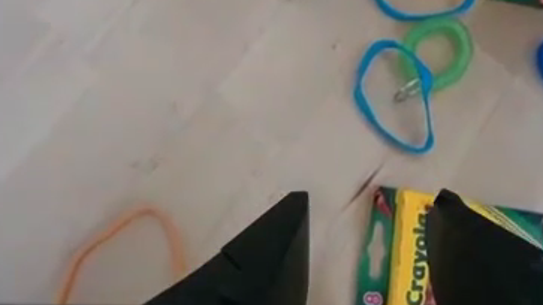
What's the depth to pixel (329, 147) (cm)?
Around 26.4 centimeters
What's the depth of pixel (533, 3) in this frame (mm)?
Around 302 millimeters
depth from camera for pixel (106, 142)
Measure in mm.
Around 242 millimeters
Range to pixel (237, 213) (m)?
Around 0.250 meters
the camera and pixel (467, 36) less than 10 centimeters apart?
No
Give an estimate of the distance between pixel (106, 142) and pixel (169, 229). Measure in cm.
Around 5.2 centimeters
